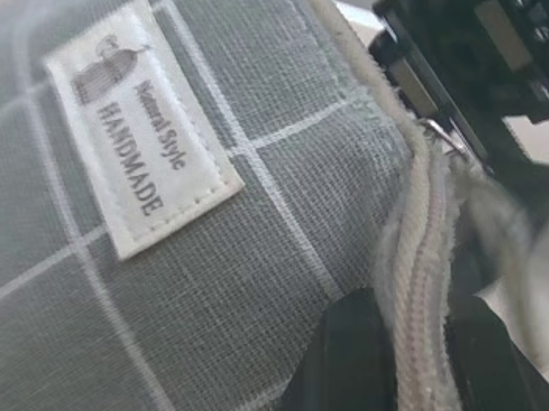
Quick check: width of the white label? I need it in mm.
Answer:
24 mm
Please tell me the depth of the white label as seen from the camera. I need it in mm.
Answer:
114 mm
